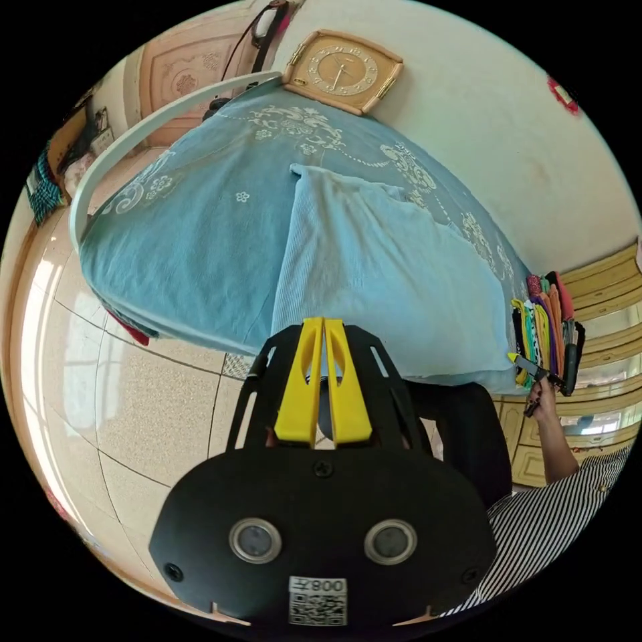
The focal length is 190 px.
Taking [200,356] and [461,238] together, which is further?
[200,356]

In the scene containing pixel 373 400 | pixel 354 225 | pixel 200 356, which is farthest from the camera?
pixel 200 356

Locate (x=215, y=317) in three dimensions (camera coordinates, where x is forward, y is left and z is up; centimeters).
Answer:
(21.9, 14.0, 1.0)

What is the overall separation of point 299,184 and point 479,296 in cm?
59.8

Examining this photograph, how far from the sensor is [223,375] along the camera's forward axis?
717mm

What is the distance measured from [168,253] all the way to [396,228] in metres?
0.413

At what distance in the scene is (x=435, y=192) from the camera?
516mm

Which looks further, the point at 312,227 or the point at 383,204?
the point at 383,204

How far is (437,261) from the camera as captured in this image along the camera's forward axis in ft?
1.245

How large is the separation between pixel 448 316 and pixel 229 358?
0.789 m

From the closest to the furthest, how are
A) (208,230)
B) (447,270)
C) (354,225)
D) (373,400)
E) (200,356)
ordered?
(373,400)
(208,230)
(354,225)
(447,270)
(200,356)

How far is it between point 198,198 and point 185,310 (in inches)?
7.12

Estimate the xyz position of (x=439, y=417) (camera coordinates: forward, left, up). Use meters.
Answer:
(0.434, -0.330, -0.260)

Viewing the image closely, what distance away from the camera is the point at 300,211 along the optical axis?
0.800ft

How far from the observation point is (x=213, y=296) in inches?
8.46

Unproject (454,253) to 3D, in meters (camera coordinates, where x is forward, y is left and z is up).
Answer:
(0.441, -0.379, 0.208)

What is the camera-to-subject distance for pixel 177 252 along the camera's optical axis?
197 millimetres

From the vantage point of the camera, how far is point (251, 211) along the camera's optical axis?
0.248 m

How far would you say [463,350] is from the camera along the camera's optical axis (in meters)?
0.347

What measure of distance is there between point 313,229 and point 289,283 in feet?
0.306

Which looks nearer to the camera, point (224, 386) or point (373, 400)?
point (373, 400)

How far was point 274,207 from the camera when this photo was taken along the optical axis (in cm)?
26.5

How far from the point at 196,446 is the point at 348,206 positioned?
1.011m
